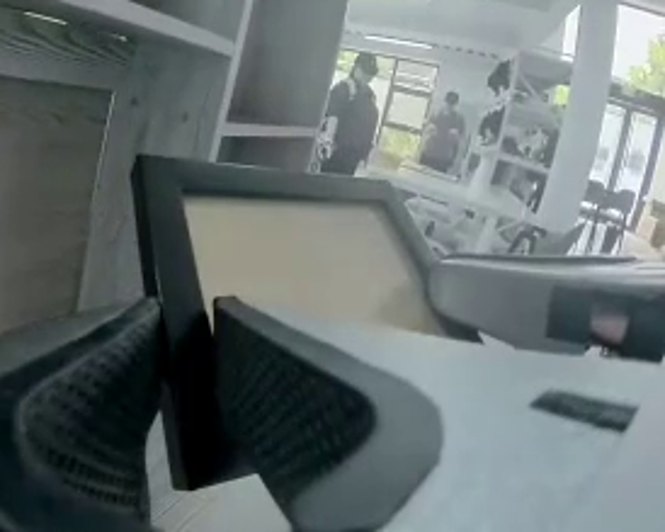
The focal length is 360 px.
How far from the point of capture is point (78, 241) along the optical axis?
335mm

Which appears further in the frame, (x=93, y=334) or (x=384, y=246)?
(x=384, y=246)

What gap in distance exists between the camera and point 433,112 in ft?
11.477

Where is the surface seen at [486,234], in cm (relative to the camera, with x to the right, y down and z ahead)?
(125.2, -19.9, 320.6)

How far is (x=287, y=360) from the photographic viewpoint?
0.093 m

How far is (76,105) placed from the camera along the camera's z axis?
0.249 m

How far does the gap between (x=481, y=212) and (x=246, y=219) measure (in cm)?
318.6

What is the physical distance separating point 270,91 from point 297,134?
0.121 m

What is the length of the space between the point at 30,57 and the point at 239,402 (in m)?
0.272

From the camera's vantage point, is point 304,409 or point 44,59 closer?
point 304,409

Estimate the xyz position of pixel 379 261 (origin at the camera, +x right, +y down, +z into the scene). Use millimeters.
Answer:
(21, -2, 178)

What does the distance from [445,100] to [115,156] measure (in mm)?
3711

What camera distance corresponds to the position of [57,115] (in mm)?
235

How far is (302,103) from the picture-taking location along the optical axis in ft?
1.593

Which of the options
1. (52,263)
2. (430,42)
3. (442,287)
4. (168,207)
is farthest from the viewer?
(430,42)

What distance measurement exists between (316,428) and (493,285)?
3.84 inches

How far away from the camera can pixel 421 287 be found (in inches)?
7.45

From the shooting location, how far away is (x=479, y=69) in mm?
3411

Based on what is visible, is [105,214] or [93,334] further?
[105,214]

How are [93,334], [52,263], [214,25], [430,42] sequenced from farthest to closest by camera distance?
[430,42] → [52,263] → [214,25] → [93,334]

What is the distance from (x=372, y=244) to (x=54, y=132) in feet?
0.917

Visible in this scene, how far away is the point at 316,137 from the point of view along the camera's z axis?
1.626 ft

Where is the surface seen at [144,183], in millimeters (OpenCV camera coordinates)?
(-63, -25, 113)
